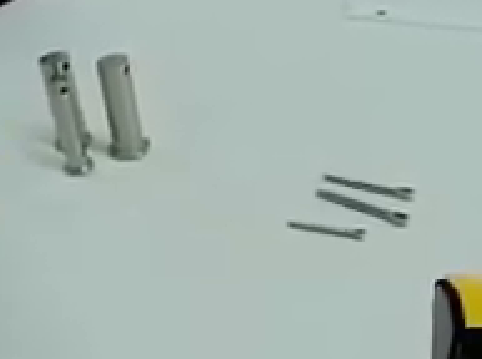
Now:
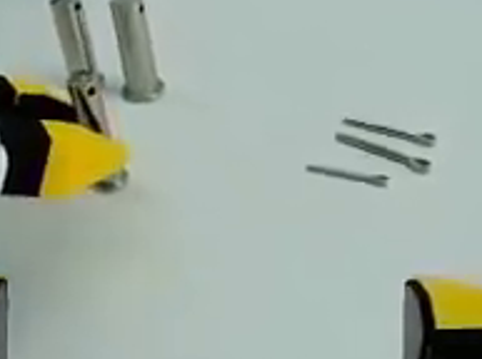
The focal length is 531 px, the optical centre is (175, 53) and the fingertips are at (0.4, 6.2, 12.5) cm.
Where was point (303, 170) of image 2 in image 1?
[284, 226]
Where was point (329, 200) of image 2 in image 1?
[309, 254]
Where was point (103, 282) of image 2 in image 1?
[88, 330]
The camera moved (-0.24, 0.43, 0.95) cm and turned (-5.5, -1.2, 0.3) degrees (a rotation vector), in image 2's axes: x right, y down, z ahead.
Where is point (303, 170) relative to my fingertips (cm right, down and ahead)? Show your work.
In image 1: (284, 226)
Lens distortion: too large to triangulate
Depth by eye ≈ 24.9 cm
Right of the camera ≈ 6.2 cm
Down from the camera ≈ 5.7 cm
From the fingertips = (right, down, depth) - fingertips = (6.2, 5.7, 24.9) - (0.4, 6.2, 12.5) = (5.8, -0.5, 12.4) cm
Between the fingers? no
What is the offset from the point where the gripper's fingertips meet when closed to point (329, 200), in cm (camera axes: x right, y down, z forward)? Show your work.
In image 1: (309, 254)
Lens distortion: too large to triangulate
Depth by eye ≈ 22.8 cm
Right of the camera ≈ 7.0 cm
Down from the camera ≈ 6.7 cm
From the fingertips = (right, down, depth) - fingertips = (7.0, 6.7, 22.8) - (0.4, 6.2, 12.5) = (6.6, 0.5, 10.3) cm
Between the fingers? no
